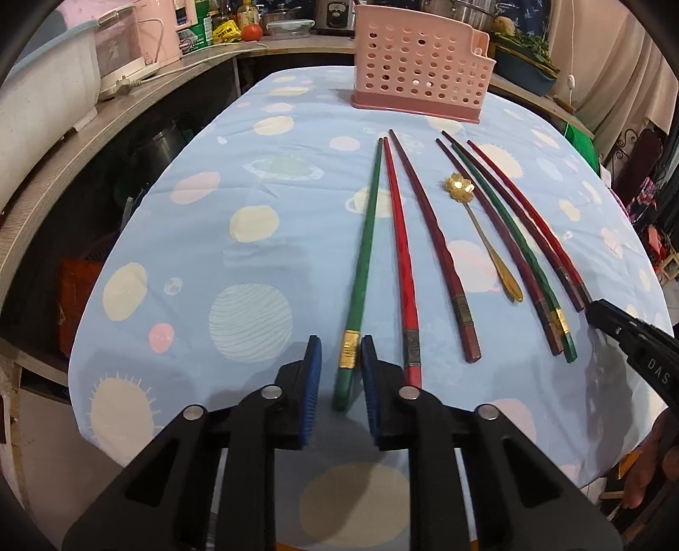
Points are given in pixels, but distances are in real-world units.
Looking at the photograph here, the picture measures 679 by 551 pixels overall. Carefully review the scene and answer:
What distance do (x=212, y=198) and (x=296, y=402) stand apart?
0.17m

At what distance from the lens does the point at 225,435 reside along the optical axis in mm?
61

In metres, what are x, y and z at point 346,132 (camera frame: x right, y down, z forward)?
(0.007, -0.149, 0.243)

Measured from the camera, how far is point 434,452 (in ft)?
0.17

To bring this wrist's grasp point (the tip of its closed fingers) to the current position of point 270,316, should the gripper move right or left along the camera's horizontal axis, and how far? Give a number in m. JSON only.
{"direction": "left", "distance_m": 0.037}

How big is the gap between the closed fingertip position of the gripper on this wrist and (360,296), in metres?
0.03

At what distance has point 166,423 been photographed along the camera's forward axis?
0.319 feet

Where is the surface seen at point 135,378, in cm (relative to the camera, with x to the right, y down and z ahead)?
(-11.9, 6.1, 10.8)

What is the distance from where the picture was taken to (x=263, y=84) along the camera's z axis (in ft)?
1.18

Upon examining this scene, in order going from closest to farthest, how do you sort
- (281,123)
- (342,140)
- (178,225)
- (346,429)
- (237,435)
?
1. (237,435)
2. (346,429)
3. (178,225)
4. (342,140)
5. (281,123)

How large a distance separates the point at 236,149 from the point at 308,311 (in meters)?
0.19

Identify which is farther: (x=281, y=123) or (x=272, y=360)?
(x=281, y=123)

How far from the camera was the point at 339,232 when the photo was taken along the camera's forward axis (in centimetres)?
16.7

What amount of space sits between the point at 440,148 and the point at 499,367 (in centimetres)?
21.8

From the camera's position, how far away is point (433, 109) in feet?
0.92

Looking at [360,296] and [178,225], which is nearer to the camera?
[360,296]

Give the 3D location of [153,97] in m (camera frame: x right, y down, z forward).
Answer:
(-0.254, -0.242, 0.223)

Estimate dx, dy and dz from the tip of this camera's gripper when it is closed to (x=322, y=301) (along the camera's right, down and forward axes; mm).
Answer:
(-9, -20, 10)

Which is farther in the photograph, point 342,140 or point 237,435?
point 342,140

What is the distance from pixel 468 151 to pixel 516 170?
6.3 cm

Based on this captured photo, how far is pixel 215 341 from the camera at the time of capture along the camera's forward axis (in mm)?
126

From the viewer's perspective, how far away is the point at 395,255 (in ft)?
0.52

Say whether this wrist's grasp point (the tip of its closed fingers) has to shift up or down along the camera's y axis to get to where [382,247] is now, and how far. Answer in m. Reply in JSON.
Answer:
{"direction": "up", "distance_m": 0.052}

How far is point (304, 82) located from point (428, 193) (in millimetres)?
337

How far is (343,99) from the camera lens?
30.3 centimetres

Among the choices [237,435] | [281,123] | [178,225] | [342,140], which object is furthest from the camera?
[281,123]

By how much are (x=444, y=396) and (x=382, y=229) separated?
11.0 centimetres
